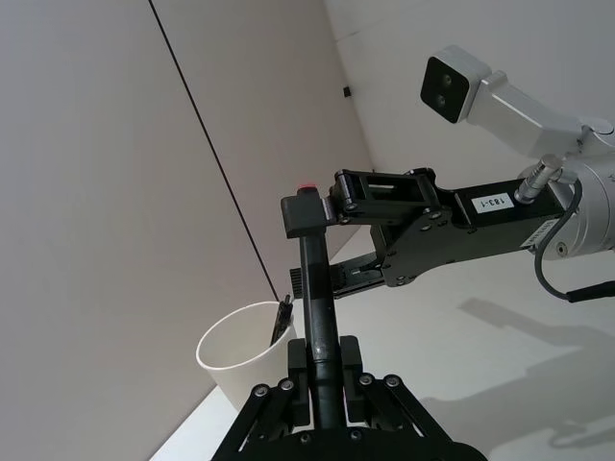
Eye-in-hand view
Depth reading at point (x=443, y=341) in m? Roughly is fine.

About 0.40 m

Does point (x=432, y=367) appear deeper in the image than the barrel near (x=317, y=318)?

Yep

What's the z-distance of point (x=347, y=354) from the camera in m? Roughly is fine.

About 0.16 m

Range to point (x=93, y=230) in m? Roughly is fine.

About 0.37 m

